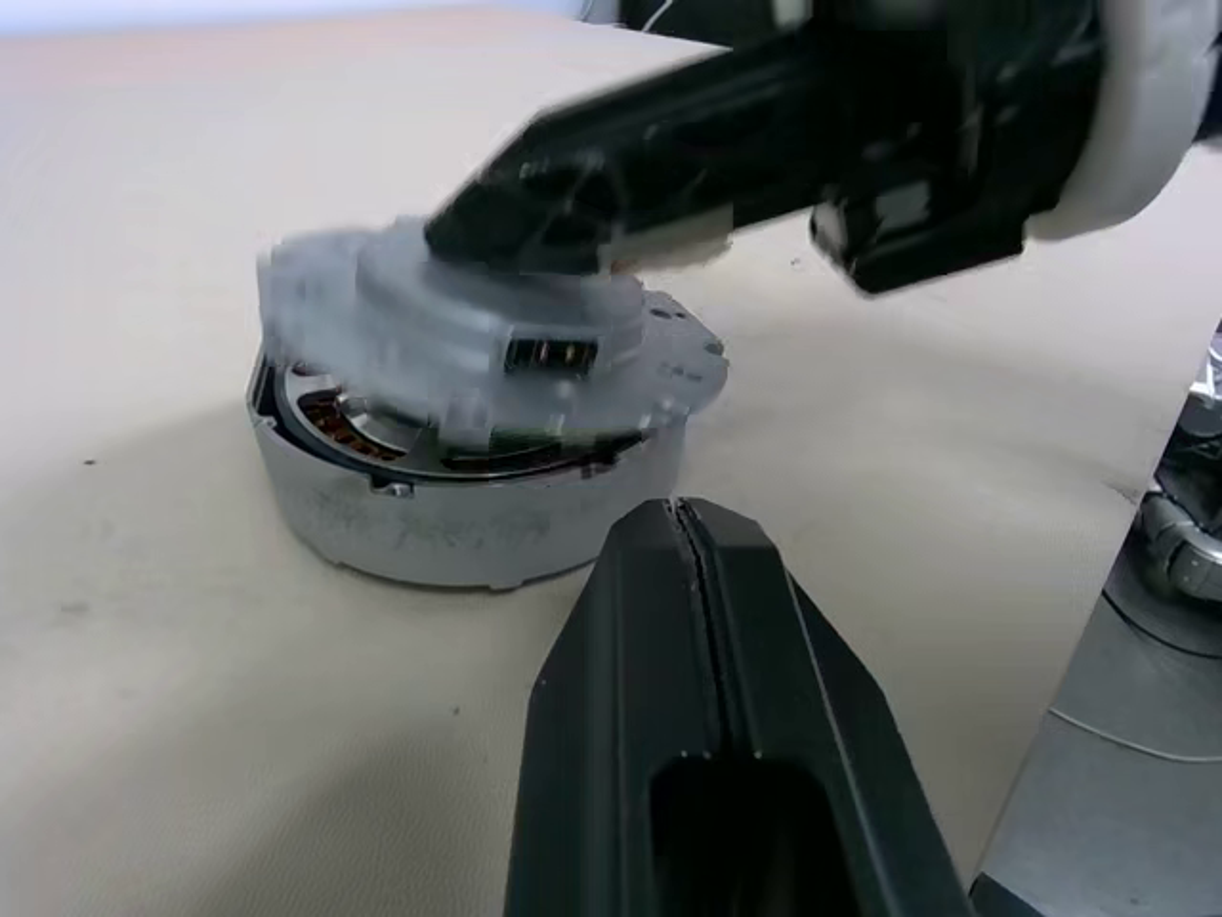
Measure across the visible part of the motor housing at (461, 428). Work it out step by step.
Physical size ≈ 5.9 cm
Edges: (419, 583), (504, 275)
Size in pixels = √((504 − 419)² + (583 − 275)²) = 320 px
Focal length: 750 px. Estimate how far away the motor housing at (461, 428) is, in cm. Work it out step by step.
Depth = focal length × physical size / size in pixels = 750 × 5.9 / 320 = 13.8 cm
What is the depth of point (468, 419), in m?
0.119
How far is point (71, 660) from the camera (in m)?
0.132
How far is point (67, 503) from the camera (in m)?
0.165
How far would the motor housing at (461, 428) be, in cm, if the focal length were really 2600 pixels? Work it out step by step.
Depth = focal length × physical size / size in pixels = 2600 × 5.9 / 320 = 47.9 cm
